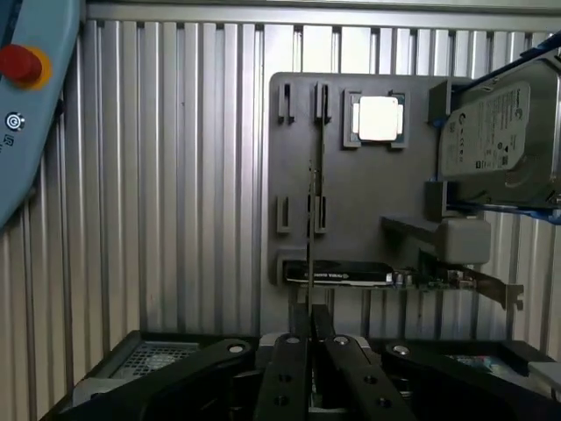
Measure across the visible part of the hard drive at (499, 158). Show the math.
Physical size ~ 9.8 cm
Edge pixels: (499, 74), (499, 205)
Size in pixels = 205 - 74 = 131 px
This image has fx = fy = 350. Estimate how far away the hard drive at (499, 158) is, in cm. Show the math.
Distance from the camera = focal length * physical size / size in pixels = 350 * 9.8 / 131 = 26.2 cm
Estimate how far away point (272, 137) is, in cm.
34.9
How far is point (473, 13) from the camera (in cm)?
35.4
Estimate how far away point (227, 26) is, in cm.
34.8
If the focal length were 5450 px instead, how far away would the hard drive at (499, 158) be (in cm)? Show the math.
Distance from the camera = focal length * physical size / size in pixels = 5450 * 9.8 / 131 = 407.7 cm
